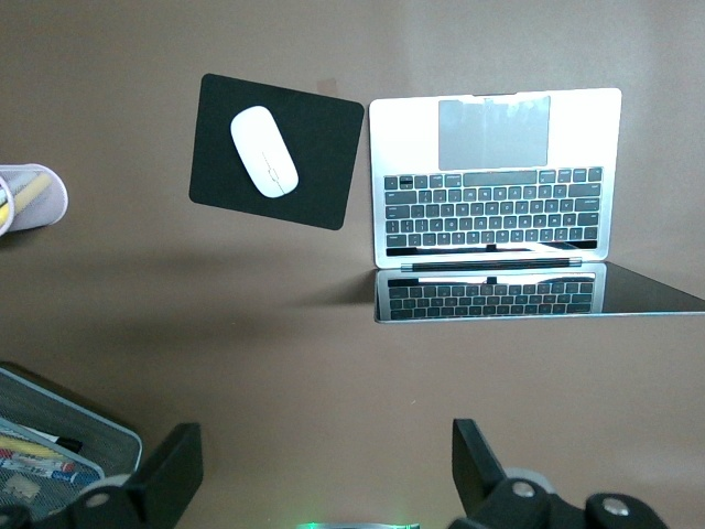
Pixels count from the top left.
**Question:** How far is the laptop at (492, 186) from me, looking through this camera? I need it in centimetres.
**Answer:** 53.8 cm

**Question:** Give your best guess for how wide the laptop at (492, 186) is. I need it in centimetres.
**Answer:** 30.1 cm

